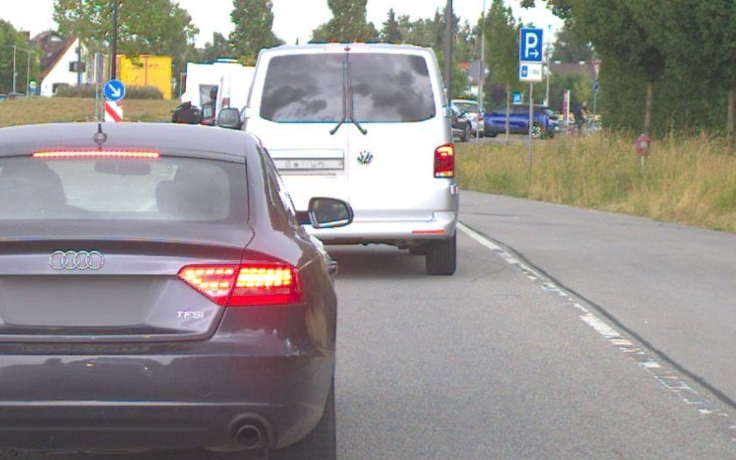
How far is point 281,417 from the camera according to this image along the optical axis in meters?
10.2

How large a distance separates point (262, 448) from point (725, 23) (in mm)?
49777

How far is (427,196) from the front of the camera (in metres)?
24.5

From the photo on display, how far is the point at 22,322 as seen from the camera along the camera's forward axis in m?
10.2

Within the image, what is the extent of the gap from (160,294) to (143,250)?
222mm

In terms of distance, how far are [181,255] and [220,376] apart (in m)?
0.45

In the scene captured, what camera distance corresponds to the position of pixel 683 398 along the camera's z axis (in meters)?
15.2

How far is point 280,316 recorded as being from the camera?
1034cm

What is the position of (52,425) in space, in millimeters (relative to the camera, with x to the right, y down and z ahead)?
(-1078, 664, 10199)

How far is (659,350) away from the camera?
18112 millimetres

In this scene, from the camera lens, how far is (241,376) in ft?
33.4

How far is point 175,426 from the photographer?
10220 millimetres

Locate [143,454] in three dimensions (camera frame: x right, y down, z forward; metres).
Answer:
(-0.77, 0.76, 10.22)

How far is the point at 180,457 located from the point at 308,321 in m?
0.65

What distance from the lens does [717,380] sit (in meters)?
16.2

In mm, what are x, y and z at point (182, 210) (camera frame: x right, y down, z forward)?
(-661, -71, 10612)

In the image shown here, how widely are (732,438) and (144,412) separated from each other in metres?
4.09

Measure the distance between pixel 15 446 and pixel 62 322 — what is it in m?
0.45
